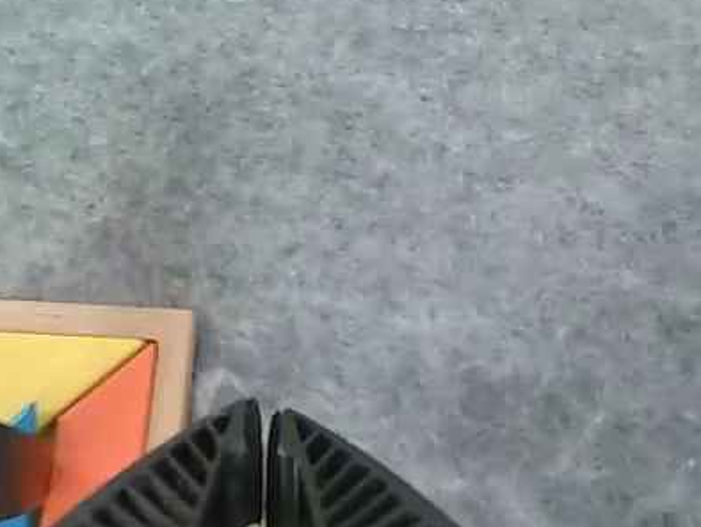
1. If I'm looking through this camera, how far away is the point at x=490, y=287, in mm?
About 258 mm.
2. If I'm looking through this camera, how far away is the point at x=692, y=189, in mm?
About 275 mm.
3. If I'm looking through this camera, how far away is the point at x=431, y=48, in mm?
About 295 mm.
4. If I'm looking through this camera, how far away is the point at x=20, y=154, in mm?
About 269 mm.
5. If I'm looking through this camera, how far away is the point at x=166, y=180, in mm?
About 268 mm.
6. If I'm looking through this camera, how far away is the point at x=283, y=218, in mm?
About 264 mm.
